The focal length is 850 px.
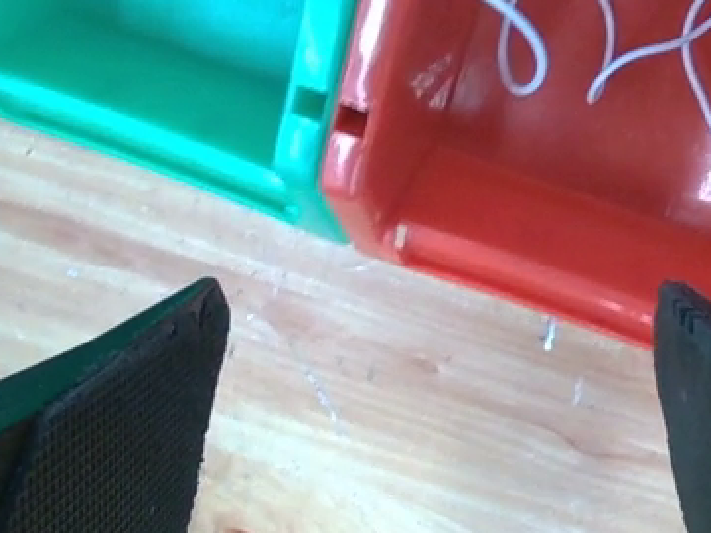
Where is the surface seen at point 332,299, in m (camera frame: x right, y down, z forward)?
(-0.007, 0.010, 0.289)

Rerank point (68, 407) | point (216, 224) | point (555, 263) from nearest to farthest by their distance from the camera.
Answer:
point (68, 407) → point (555, 263) → point (216, 224)

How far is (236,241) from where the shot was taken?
292mm

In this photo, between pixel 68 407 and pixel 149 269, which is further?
pixel 149 269

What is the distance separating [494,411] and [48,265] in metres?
0.169

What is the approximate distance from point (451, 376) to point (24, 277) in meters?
0.162

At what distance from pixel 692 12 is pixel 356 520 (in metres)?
0.220

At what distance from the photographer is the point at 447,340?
0.281m

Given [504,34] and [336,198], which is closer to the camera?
[336,198]

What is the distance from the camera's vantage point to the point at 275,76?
25.5cm

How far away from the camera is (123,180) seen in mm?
297

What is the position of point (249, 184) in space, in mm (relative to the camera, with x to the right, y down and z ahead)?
(-27, -22, 226)

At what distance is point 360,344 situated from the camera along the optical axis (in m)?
0.293

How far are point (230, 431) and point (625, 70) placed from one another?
199mm

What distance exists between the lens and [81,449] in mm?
98

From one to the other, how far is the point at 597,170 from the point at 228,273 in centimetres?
13.1

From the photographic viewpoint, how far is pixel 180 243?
11.83 inches

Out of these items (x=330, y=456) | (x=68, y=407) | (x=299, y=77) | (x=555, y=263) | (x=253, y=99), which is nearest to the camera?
(x=68, y=407)

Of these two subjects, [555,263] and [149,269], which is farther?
[149,269]

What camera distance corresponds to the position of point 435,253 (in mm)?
214

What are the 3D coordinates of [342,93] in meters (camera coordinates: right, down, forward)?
(-0.002, -0.034, 0.167)

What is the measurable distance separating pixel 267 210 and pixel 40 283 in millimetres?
136

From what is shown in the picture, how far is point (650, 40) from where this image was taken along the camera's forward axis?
212 millimetres
